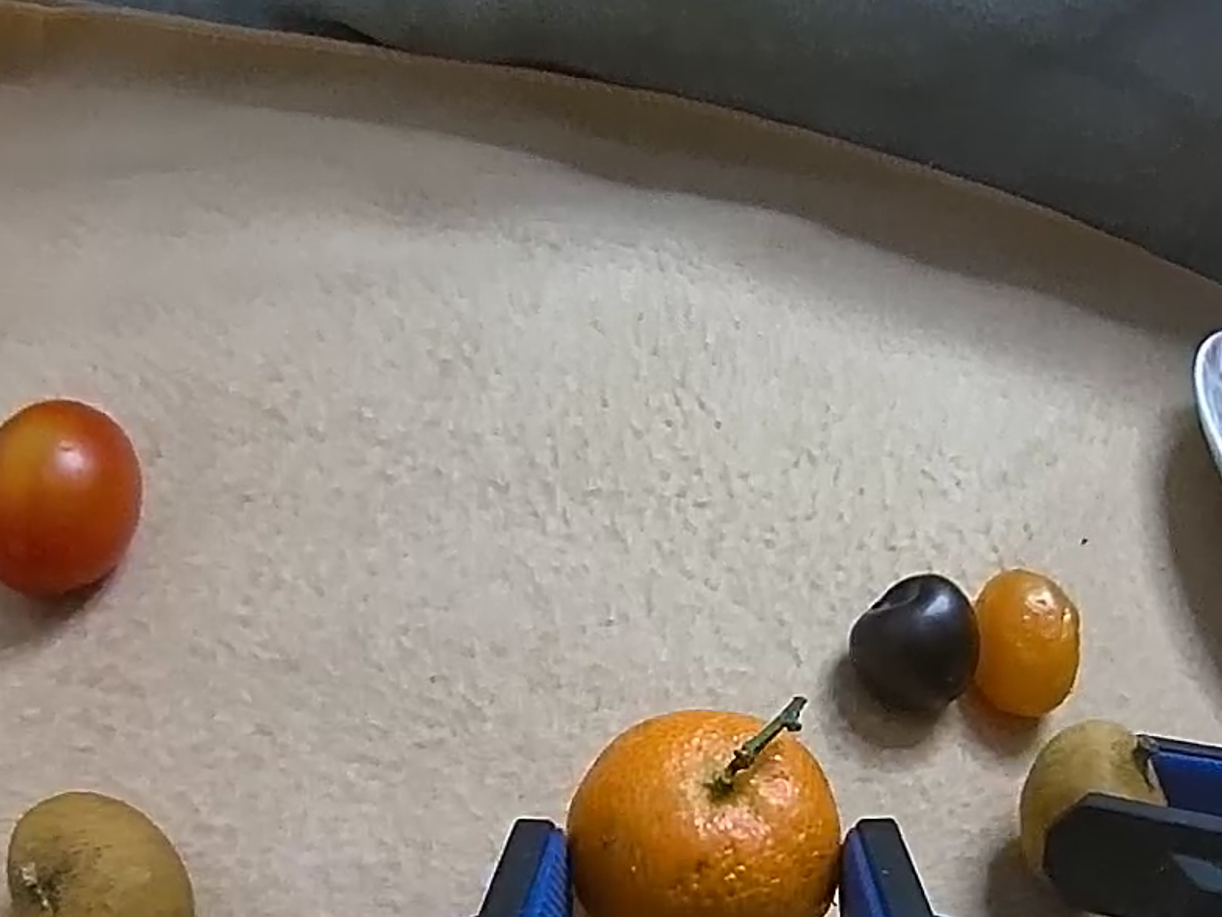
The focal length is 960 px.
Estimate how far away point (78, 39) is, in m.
0.19
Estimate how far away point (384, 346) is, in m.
0.19
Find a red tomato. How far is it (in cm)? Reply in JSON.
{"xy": [53, 482], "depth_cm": 12.1}
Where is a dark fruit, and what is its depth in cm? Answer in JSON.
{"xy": [911, 651], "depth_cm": 16.5}
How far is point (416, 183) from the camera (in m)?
0.22
